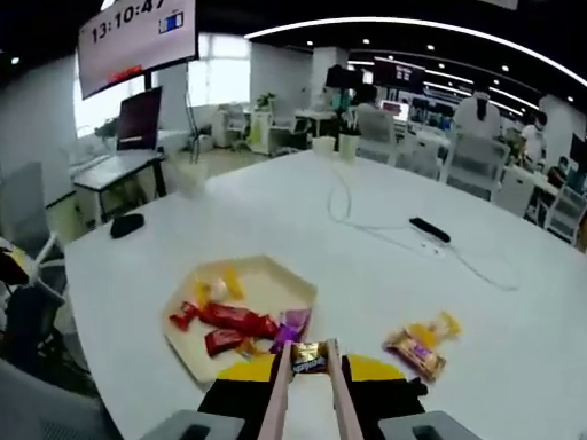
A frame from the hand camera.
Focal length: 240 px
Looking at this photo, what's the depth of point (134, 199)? 2.394 m.
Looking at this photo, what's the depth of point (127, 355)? 0.232 m.
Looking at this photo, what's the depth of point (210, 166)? 3.548 m.
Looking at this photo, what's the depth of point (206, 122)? 4.511 m.
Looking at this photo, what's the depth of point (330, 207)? 0.611 m.
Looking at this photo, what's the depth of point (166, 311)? 0.277 m.
